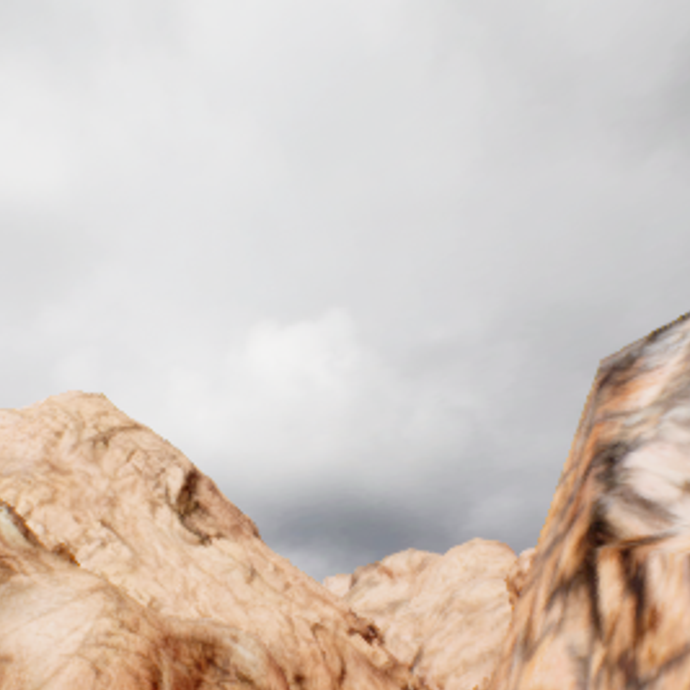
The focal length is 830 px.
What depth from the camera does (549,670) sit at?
12.8 feet

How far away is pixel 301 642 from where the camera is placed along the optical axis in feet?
72.9

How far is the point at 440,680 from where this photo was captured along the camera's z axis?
52531mm

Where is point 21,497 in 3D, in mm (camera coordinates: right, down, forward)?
(-10137, 4889, 24761)

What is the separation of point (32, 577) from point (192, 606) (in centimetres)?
578

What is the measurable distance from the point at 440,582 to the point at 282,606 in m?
46.3

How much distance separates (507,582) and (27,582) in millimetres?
44205

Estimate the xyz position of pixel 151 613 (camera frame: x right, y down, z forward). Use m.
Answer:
(-4.30, 6.01, 17.35)

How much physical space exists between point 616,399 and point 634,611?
244 cm

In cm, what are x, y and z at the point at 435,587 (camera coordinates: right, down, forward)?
(744, 2082, 6803)

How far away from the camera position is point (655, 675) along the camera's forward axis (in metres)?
3.08

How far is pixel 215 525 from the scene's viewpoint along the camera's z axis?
2586 cm

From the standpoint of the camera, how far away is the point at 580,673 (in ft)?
12.3

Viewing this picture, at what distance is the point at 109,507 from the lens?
24694 mm

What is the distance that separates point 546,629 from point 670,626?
4.32 feet

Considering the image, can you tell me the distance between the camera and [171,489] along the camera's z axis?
1021 inches

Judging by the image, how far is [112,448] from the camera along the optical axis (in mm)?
26186

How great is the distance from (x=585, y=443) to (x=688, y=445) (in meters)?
0.86
